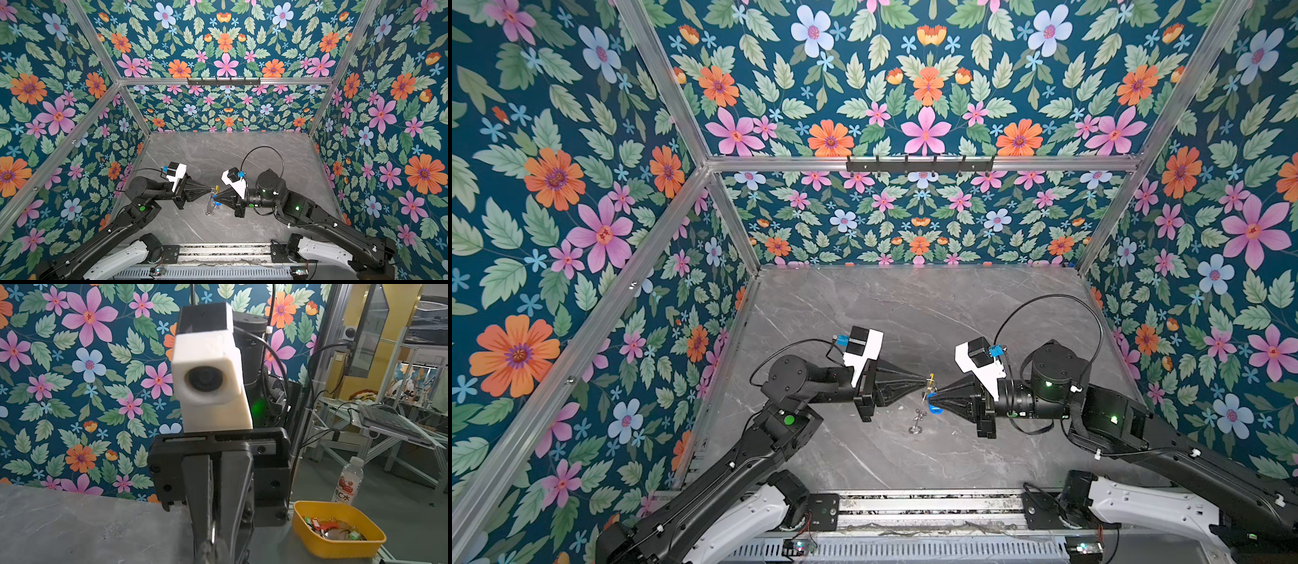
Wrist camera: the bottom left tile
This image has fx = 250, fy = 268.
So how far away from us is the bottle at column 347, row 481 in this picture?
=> Somewhere near 34.6 inches.
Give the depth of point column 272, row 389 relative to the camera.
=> Depth: 11.9 inches.
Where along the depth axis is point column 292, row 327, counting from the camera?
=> Roughly 27.8 inches.
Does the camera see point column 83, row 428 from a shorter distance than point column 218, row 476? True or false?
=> false
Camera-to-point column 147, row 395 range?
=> It's roughly 28.2 inches from the lens.
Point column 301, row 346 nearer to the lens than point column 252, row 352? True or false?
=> false
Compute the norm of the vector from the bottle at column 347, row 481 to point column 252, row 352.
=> About 31.0 inches, straight-line.
